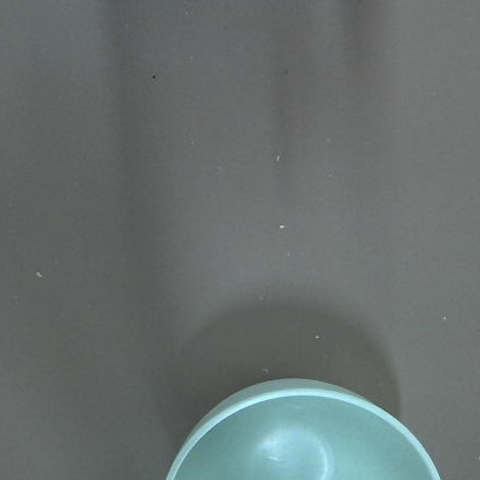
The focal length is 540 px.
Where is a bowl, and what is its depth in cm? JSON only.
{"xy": [289, 438], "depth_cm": 30.3}
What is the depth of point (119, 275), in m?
0.297
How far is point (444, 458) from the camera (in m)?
0.305
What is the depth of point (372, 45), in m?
0.280
